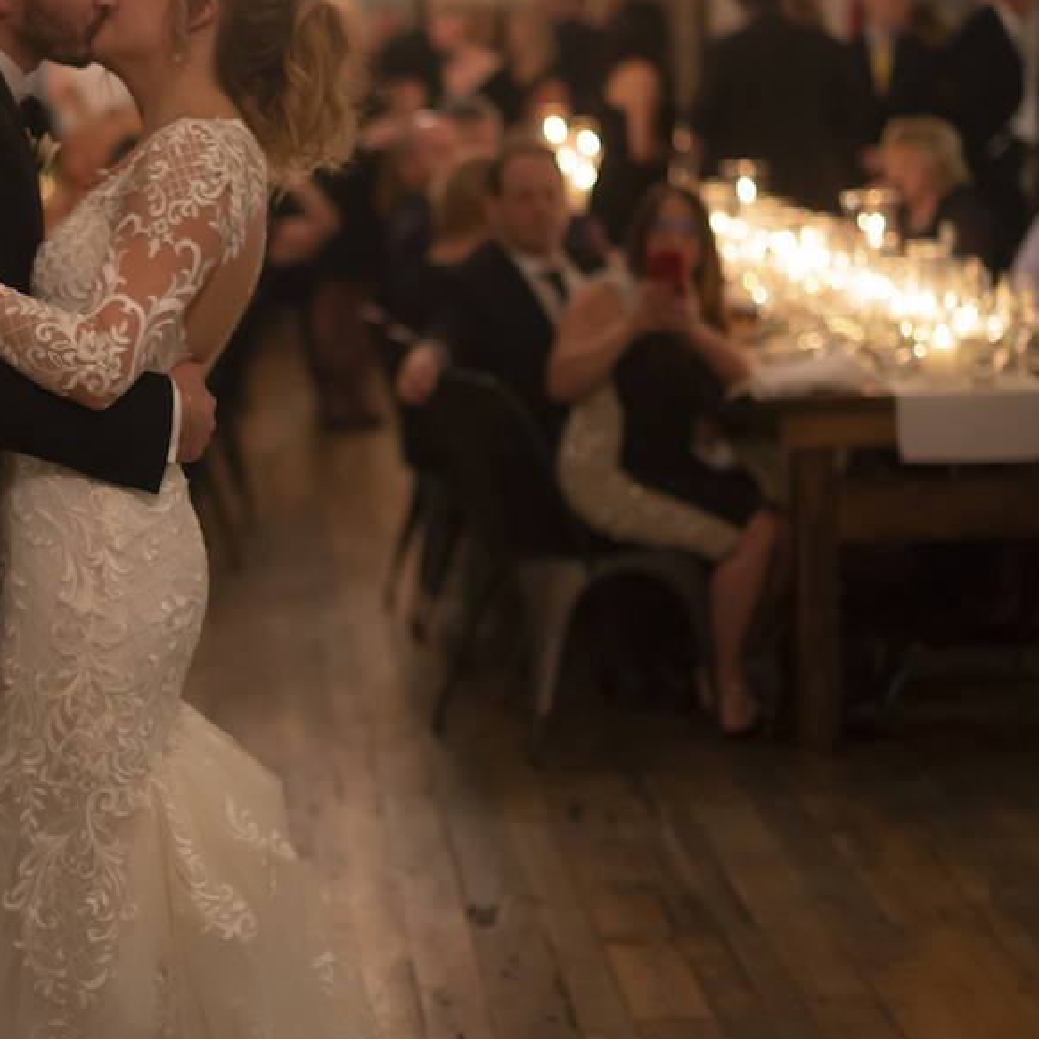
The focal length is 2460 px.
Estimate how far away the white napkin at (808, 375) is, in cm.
479.7
